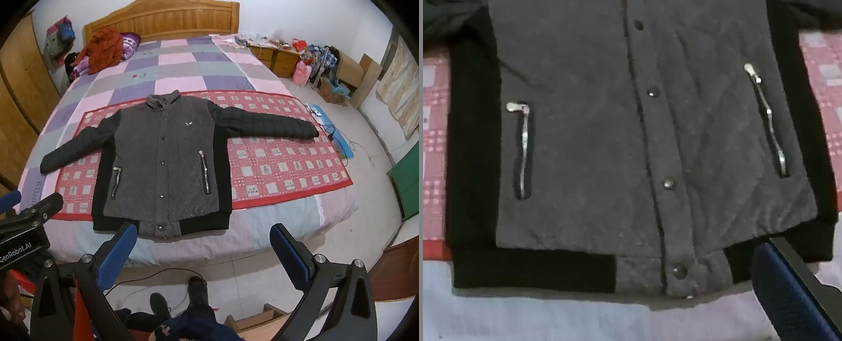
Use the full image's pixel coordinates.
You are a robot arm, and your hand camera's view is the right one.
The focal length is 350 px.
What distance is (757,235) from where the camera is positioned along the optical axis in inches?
14.68

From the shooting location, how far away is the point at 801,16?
506 millimetres

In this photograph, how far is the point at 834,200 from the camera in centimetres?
38.0

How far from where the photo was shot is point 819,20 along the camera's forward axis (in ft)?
1.69

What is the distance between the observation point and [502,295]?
0.37m

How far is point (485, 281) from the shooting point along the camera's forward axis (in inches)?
14.17

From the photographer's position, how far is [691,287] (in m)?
0.36

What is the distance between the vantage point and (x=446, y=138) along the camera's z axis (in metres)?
0.43

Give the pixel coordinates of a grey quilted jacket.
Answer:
(606,73)
